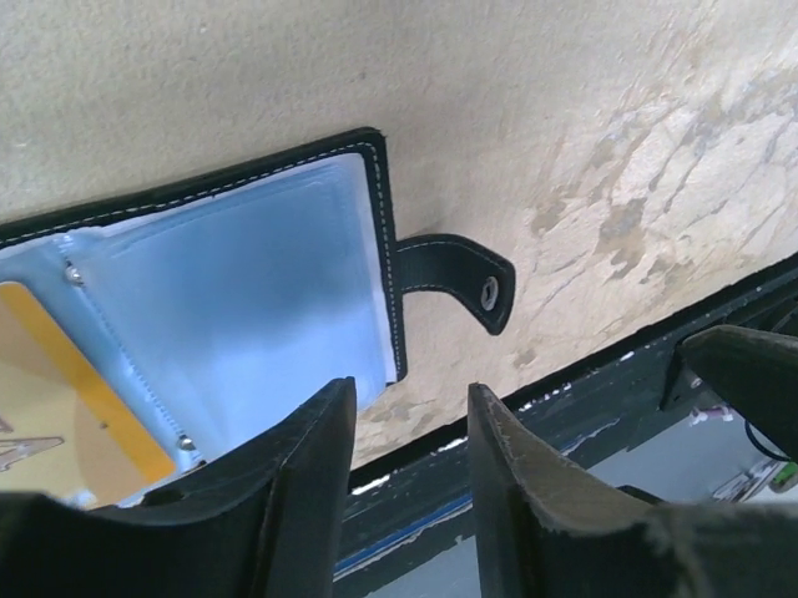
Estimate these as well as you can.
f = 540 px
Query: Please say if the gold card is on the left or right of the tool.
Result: Left.
